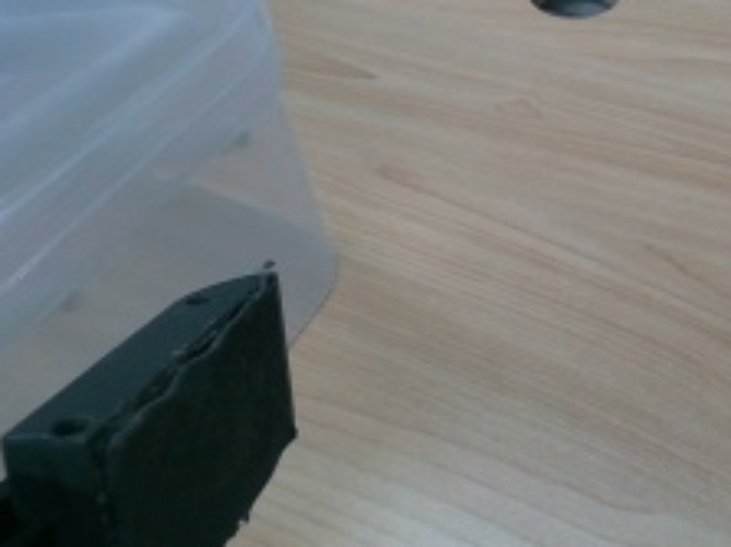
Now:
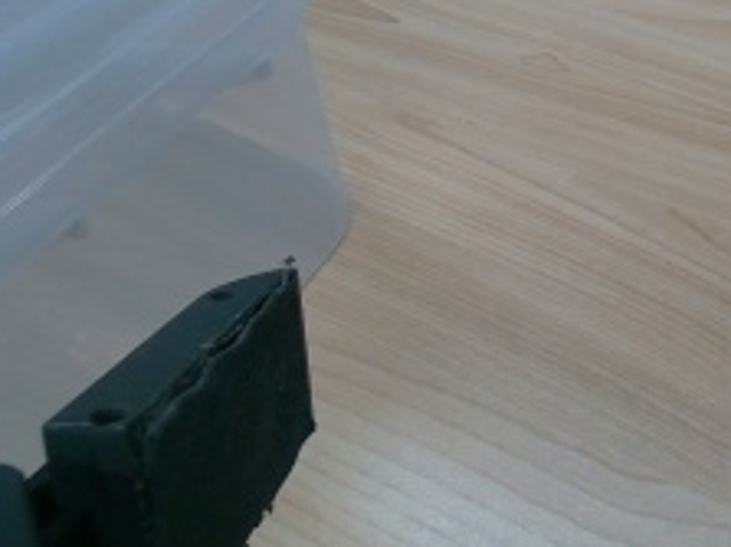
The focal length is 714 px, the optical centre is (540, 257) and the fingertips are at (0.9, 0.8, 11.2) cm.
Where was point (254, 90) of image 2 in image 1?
[237, 156]
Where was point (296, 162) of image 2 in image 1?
[281, 221]
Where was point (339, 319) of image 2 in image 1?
[329, 371]
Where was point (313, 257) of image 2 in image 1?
[301, 308]
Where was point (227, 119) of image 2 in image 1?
[214, 183]
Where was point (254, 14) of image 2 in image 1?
[233, 87]
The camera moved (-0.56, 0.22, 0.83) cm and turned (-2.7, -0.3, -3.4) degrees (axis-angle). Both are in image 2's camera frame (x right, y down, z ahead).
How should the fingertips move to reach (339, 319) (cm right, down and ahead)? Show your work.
Match in image 1: (329, 371)
Lens distortion: small
Without the rotation = (329, 371) rotated by (2.7, 0.3, 3.4) degrees = (329, 324)
Parallax in x = 329 - 339 = -10 px
Pixels from centre = 329 - 540 = -211 px
Depth = (focal length × move right - pixels from centre × move ahead) / parallax = (714 × (-0.56) - (-211) × 0.83) / (-10) = (-399.84 - (-175.13)) / (-10) = -224.71 / (-10) = 22.5 cm
Right of the camera = (x - centre x) × depth / focal length = (339 - 540) × 22.5 / 714 = -6.3 cm
Down from the camera = (y - centre y) × depth / focal length = (319 - 257) × 22.5 / 714 = 2.0 cm
From the fingertips = (right, down, depth) - fingertips = (-6.3, 2.0, 22.5) - (0.9, 0.8, 11.2) = (-7.2, 1.2, 11.3) cm
Between the fingers? no
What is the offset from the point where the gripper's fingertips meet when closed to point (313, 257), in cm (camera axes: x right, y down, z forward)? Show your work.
Match in image 1: (301, 308)
Lens distortion: small
Without the rotation = (301, 308) rotated by (2.7, 0.3, 3.4) degrees = (304, 260)
Parallax in x = 304 - 313 = -9 px, too small to triangulate
Estimated depth ≈ 23.9 cm
Right of the camera = (x - centre x) × depth / focal length = (313 - 540) × 23.9 / 714 = -7.6 cm
Down from the camera = (y - centre y) × depth / focal length = (257 - 257) × 23.9 / 714 = 0.0 cm
From the fingertips = (right, down, depth) - fingertips = (-7.6, 0.0, 23.9) - (0.9, 0.8, 11.2) = (-8.5, -0.8, 12.7) cm
Between the fingers? no
